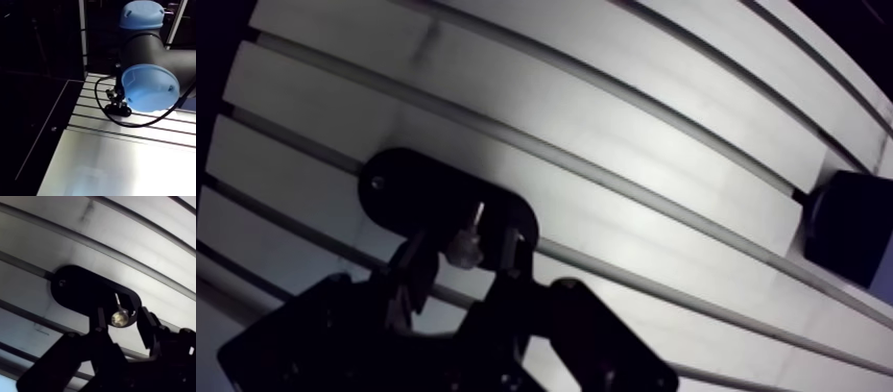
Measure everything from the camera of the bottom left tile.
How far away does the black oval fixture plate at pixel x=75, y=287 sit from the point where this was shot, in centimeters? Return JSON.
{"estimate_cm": 20.3}
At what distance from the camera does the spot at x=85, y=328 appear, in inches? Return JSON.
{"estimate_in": 8.9}
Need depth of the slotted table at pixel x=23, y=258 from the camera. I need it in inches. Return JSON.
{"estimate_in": 7.9}
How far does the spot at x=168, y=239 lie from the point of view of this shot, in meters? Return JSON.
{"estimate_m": 0.227}
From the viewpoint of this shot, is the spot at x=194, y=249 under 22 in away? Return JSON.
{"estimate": true}
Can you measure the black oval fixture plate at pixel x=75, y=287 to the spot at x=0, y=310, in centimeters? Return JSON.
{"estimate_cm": 9.0}
